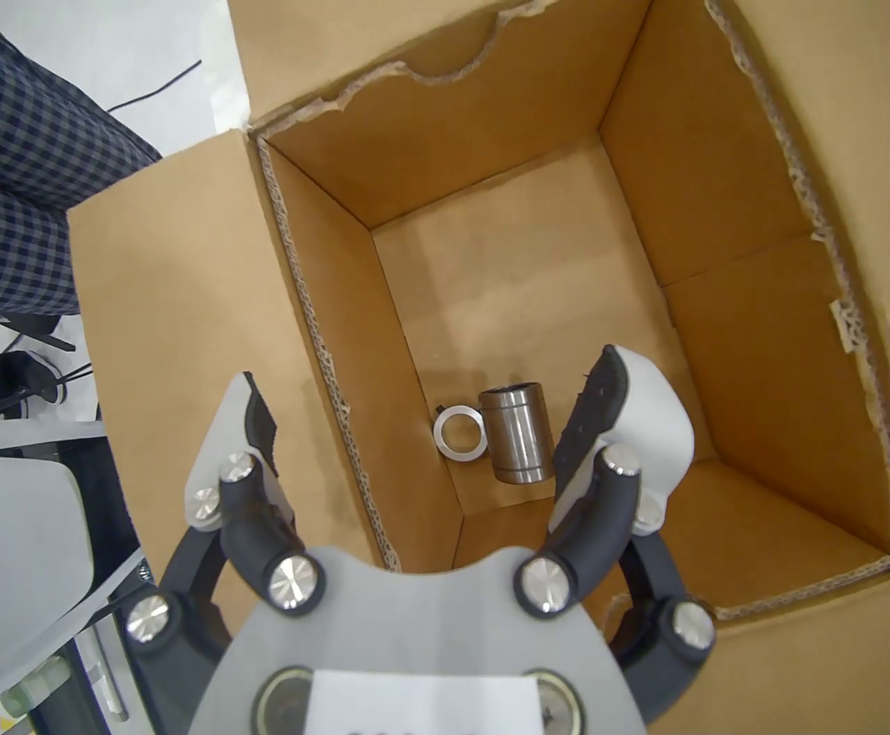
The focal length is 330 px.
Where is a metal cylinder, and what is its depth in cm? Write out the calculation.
Pixel: (517, 436)
Edge pixels: (508, 385), (528, 483)
Size in the image = √((528 − 508)² + (483 − 385)²) = 100 px
Real size ≈ 7.3 cm
Distance from the camera = focal length × real size / size in the image = 330 × 7.3 / 100 = 24.1 cm
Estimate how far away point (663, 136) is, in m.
0.188
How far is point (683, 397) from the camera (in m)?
0.260
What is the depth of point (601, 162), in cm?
26.9
